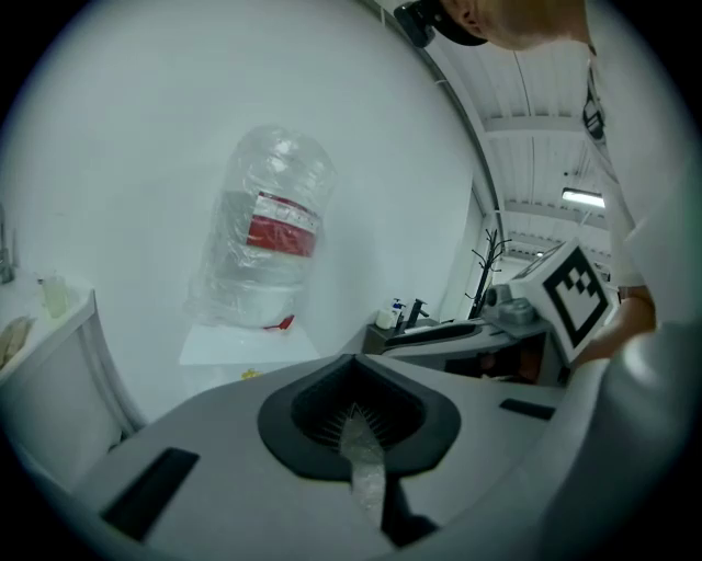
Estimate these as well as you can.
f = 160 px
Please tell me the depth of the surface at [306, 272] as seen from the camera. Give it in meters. The camera sees the surface at [306, 272] at a depth of 0.407 meters.
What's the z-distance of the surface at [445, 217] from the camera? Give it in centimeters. Along the camera's viewing axis, the surface at [445, 217] is 119.7 centimeters out.
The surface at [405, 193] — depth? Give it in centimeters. Seen from the camera, the surface at [405, 193] lies at a depth of 83.3 centimeters.
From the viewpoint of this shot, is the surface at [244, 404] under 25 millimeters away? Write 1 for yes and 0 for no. 0
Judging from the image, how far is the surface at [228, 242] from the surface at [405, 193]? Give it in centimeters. The surface at [405, 193] lies at a distance from the surface at [228, 242] of about 87.8 centimeters.
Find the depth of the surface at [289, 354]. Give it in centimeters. From the lens, the surface at [289, 354] is about 33.7 centimeters away.
